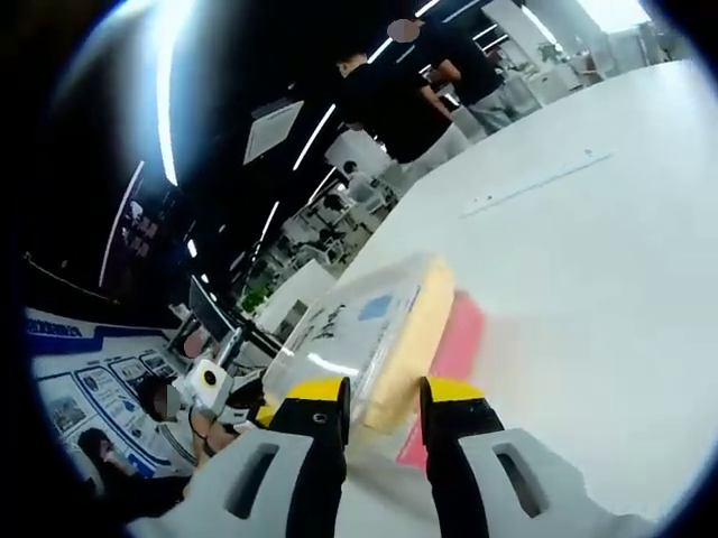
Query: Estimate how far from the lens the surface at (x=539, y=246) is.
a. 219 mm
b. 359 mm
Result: a. 219 mm
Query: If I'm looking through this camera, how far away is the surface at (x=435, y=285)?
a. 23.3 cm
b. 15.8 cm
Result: b. 15.8 cm
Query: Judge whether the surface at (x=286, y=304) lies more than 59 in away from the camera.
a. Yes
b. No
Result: a. Yes
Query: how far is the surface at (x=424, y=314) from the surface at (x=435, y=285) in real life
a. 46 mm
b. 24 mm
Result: b. 24 mm
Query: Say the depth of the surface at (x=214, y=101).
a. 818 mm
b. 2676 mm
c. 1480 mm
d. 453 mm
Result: c. 1480 mm
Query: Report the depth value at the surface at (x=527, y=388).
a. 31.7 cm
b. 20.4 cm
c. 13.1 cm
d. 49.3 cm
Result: c. 13.1 cm
